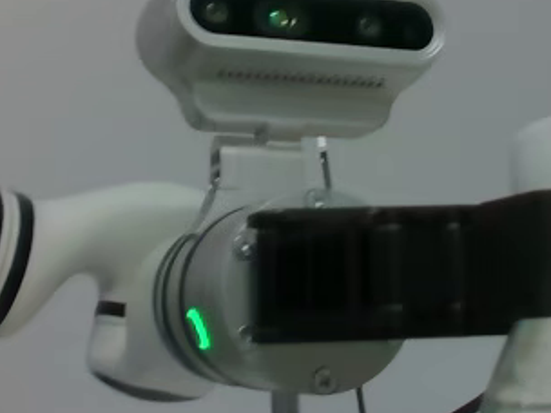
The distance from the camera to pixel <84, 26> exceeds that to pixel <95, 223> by 293 mm.
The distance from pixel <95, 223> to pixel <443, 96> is 360 mm.
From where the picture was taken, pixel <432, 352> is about 748 mm away.
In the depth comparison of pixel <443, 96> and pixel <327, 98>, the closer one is pixel <327, 98>.
